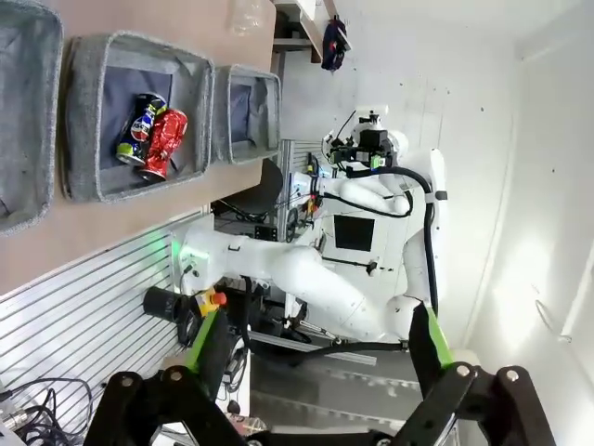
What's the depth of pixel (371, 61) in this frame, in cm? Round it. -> 315
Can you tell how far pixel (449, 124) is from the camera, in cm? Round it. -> 310
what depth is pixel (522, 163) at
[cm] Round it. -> 271
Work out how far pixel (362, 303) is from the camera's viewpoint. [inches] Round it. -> 32
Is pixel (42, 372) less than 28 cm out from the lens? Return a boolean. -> False
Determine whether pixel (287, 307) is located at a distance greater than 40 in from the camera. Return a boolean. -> True
